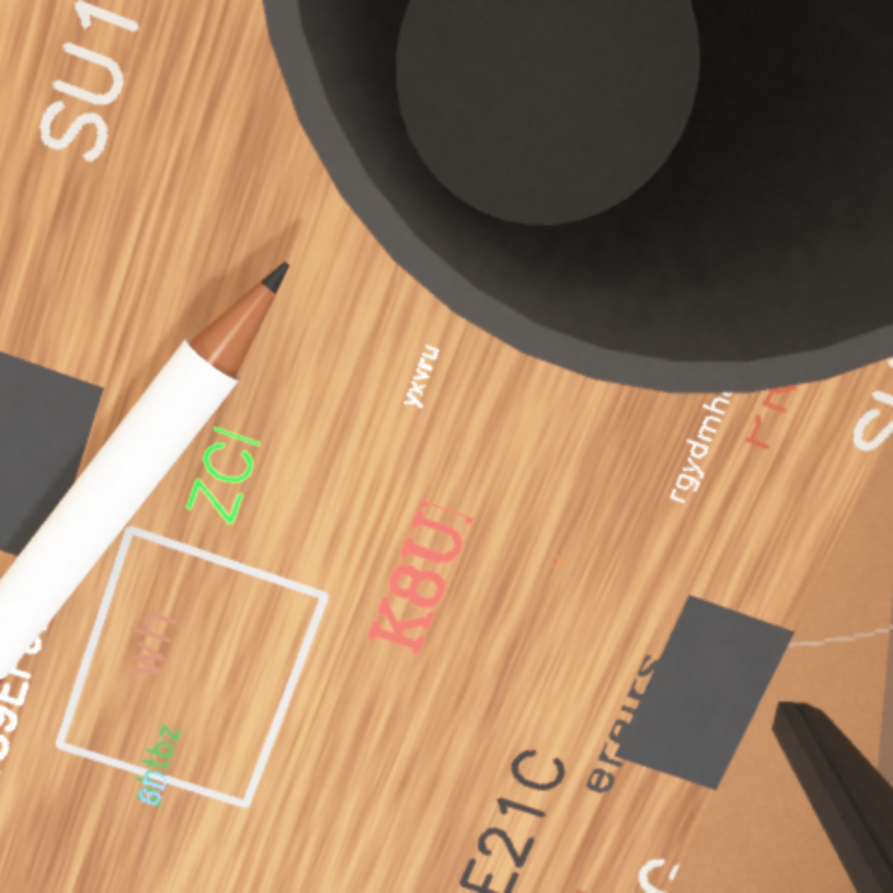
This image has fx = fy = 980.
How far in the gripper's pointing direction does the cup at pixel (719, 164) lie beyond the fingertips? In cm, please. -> 7.4 centimeters.
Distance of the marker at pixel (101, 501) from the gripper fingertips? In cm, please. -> Close to 8.7 centimeters.
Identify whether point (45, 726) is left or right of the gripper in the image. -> That's left.
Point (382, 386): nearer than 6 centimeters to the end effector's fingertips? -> no
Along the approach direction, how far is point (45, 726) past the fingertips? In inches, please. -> 2.8 inches or so.
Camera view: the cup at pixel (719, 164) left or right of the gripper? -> The cup at pixel (719, 164)? right.
